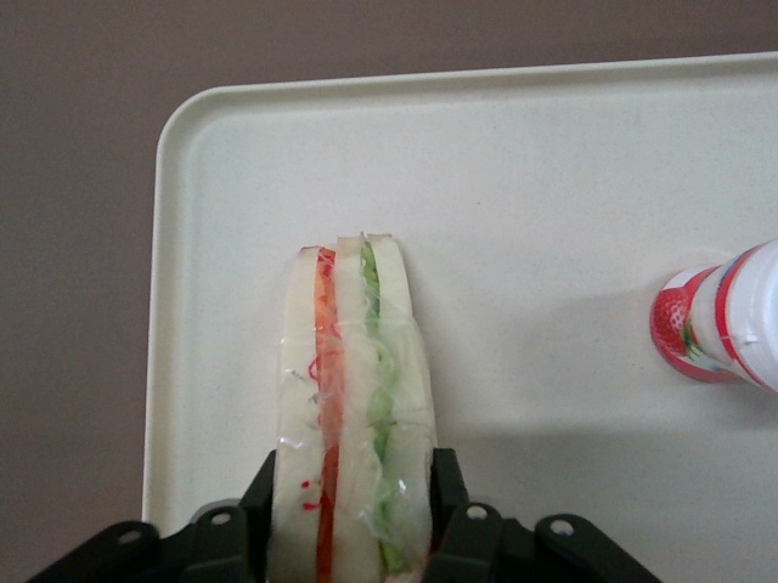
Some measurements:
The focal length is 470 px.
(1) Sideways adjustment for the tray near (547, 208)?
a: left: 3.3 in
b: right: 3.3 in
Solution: b
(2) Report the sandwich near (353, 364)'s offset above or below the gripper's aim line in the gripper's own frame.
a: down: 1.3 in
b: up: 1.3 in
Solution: b
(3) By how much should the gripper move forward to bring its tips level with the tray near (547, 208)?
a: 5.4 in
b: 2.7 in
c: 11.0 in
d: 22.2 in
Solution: b
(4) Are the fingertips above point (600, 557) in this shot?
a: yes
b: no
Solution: a
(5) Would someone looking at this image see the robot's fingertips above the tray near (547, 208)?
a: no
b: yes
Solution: a
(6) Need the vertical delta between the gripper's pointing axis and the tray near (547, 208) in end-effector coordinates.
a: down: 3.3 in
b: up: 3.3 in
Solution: b
